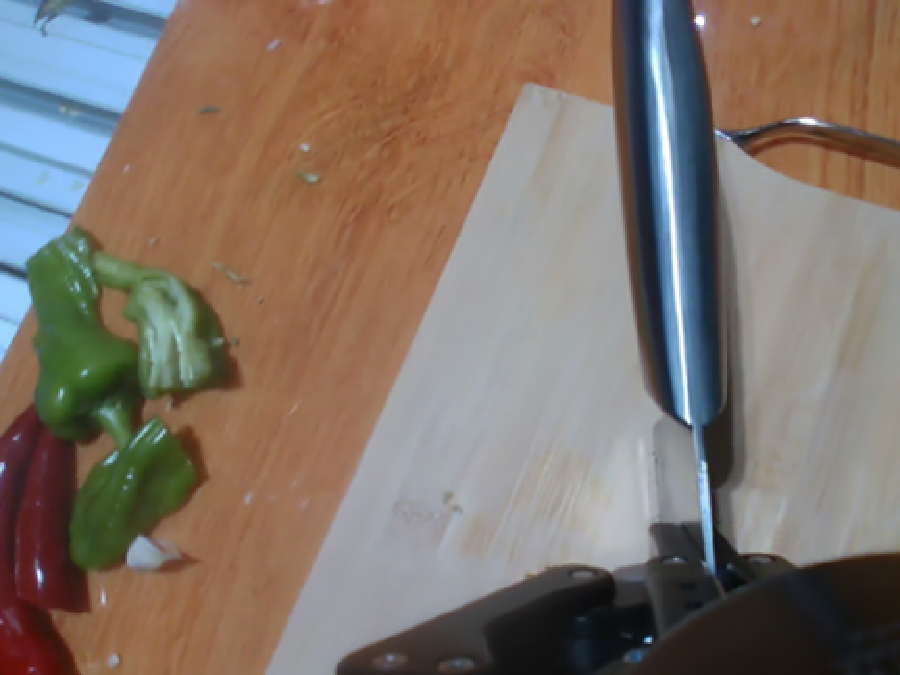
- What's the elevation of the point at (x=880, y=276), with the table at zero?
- around 1.6 centimeters
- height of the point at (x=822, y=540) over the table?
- around 1.6 centimeters
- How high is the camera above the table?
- around 29.2 centimeters
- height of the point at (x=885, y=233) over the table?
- around 1.6 centimeters
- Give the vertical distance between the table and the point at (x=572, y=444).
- around 1.5 centimeters
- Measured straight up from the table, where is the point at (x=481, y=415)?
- around 1.6 centimeters
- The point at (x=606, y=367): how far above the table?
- around 1.5 centimeters
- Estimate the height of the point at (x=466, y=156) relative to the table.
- around 0.0 centimeters
